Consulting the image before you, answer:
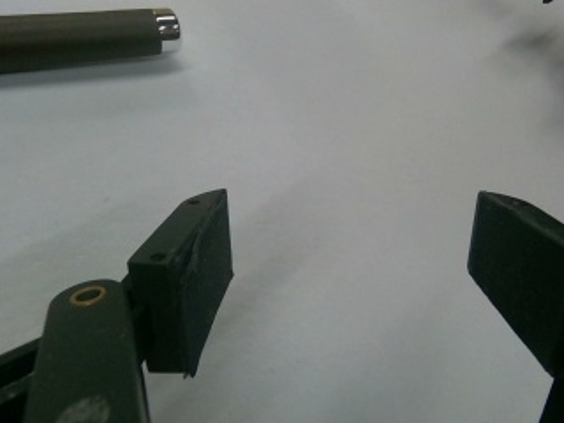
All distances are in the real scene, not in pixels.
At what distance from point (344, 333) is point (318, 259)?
0.03 m

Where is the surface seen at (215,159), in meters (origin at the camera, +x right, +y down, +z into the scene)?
(-0.029, -0.023, 0.171)

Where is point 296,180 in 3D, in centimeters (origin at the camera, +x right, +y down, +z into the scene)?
(0.7, -1.4, 17.9)

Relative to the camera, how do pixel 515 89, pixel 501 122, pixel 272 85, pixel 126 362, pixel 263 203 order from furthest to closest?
pixel 515 89, pixel 501 122, pixel 272 85, pixel 263 203, pixel 126 362

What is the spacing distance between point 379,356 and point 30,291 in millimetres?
125

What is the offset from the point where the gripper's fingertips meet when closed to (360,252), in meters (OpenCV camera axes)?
(0.017, 0.017, 0.060)

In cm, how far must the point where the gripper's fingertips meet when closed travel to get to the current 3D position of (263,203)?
6.3

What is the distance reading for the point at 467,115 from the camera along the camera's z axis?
249 millimetres

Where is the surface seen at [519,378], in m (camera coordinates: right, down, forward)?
(0.108, 0.076, 0.164)

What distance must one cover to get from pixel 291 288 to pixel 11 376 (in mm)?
100

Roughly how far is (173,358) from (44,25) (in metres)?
0.15

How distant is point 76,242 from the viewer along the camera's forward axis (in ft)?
0.45

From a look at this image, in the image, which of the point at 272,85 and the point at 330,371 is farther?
the point at 272,85

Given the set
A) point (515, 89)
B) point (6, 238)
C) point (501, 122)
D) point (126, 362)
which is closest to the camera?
point (126, 362)

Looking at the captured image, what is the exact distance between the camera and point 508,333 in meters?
0.17

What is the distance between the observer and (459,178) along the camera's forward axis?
0.21 meters

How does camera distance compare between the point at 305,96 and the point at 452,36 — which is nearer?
the point at 305,96

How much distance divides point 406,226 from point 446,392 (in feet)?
0.25

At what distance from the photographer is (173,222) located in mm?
85

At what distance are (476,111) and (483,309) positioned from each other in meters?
0.14

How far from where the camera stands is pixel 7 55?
5.90 inches

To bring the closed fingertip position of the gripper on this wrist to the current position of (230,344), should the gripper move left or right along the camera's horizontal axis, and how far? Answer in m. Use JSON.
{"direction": "left", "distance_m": 0.037}

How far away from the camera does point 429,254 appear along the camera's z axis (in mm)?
183

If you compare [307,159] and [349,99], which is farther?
[349,99]

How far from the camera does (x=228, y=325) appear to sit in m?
0.14

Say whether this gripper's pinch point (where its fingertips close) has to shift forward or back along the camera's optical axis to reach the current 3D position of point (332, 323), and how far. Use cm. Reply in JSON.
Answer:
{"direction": "forward", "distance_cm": 4.0}

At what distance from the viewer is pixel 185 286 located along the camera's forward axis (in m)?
0.07
